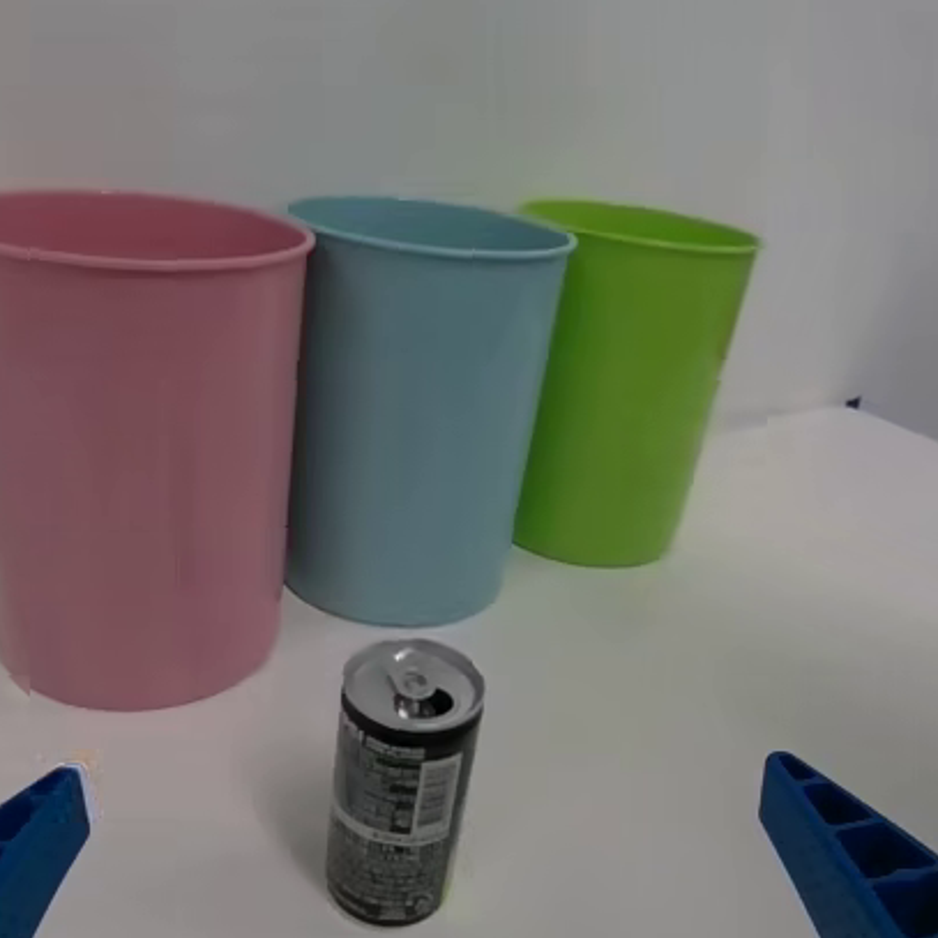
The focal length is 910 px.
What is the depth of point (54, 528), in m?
0.406
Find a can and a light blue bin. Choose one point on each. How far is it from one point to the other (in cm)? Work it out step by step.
Can: pixel (406, 729), depth ≈ 31.0 cm
Light blue bin: pixel (422, 360), depth ≈ 46.5 cm
Difference in the image plane ≈ 15.6 cm
Depth difference = 46.5 − 31.0 = 15.5 cm
Straight-line distance = √(difference in the image plane² + depth difference²) = √(15.6² + 15.5²) = 22.0 cm
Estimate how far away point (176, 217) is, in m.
0.481
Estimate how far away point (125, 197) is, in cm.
47.4
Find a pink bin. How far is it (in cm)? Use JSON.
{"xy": [130, 413], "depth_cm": 38.1}
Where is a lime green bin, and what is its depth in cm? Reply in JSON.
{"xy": [641, 339], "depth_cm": 55.9}
